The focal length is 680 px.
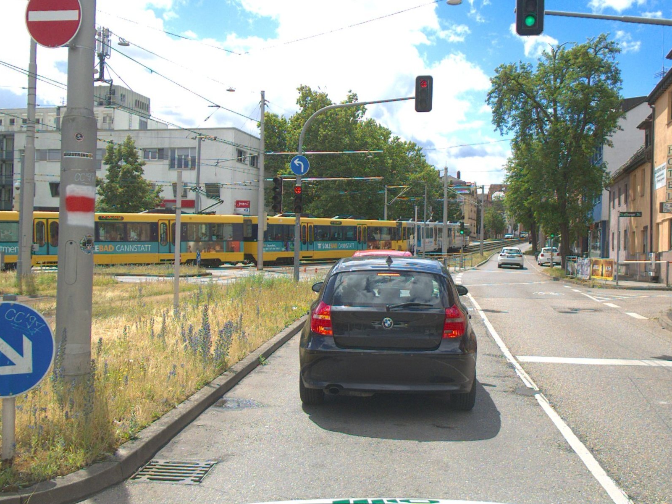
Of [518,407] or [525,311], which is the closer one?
[518,407]

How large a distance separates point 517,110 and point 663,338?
3314 cm

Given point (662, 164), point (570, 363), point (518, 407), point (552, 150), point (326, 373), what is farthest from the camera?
point (552, 150)

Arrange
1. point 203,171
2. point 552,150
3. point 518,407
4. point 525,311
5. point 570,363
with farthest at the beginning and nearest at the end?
point 203,171, point 552,150, point 525,311, point 570,363, point 518,407

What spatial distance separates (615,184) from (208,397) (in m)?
43.2

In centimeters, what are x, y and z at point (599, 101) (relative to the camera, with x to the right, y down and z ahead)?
(1431, -782, 3648)

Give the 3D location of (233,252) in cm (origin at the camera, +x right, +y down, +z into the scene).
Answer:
(-697, 2, 4613)

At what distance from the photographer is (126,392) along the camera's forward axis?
235 inches

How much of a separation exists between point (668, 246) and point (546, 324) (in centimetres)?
1820

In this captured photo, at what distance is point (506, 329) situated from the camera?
43.7 feet

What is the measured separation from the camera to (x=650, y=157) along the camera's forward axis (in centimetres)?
3259

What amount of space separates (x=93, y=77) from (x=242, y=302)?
7.49 metres

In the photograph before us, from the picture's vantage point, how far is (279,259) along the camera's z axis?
48.9m

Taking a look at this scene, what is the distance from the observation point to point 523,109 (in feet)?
132

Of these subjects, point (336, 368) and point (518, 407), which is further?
point (518, 407)

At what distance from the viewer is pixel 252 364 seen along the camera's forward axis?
27.7 feet

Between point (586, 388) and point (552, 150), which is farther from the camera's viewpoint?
point (552, 150)

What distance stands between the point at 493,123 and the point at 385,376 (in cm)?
3624

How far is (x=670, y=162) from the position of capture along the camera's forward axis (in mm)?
27460

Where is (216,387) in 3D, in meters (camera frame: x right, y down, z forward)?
(-1.26, 1.35, 7.15)

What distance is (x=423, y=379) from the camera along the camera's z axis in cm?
591

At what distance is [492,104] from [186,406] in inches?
1434

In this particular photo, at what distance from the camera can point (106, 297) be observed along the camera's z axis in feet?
61.6
